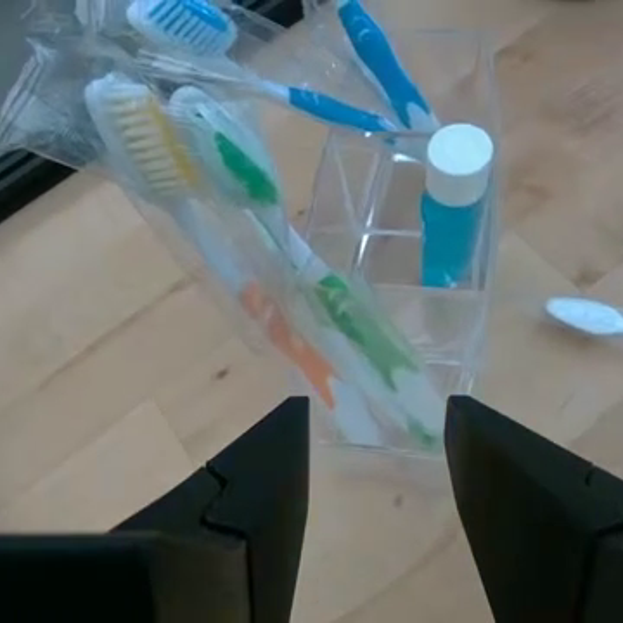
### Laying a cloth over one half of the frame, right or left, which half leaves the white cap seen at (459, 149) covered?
Right

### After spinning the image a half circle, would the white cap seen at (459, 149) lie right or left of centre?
Left

